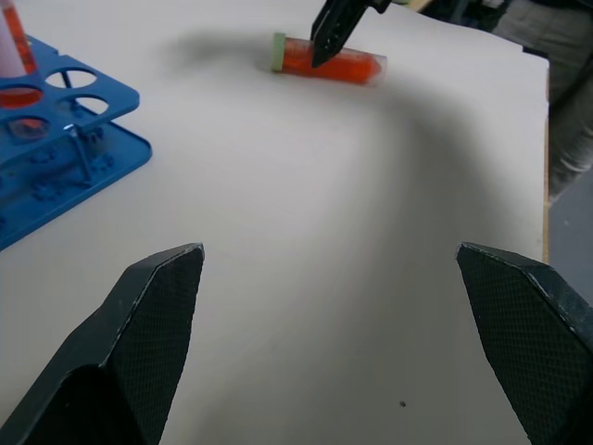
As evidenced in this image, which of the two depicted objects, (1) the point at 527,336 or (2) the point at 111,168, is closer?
(1) the point at 527,336

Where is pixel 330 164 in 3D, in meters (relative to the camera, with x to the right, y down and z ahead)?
(0.024, -0.043, 0.269)

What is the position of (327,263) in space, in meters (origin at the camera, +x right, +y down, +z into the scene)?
(0.017, 0.022, 0.205)

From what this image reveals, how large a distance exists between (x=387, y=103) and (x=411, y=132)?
46 millimetres

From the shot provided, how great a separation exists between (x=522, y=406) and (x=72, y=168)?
24.5 cm

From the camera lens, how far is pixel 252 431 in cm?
13.7

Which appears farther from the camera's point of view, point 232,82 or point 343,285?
point 232,82

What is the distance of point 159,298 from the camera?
0.072 metres

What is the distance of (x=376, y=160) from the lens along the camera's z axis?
0.921 ft

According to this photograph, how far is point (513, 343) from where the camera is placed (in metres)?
0.076

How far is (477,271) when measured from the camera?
0.298ft

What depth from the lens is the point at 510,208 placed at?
0.264 m

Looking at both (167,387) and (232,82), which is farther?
(232,82)

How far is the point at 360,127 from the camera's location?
310 mm

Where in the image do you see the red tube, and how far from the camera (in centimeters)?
(326, 61), 34.9 centimeters

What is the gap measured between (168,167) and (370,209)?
137 millimetres

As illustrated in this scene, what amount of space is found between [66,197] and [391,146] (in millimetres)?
232

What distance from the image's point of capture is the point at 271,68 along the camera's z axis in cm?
35.4
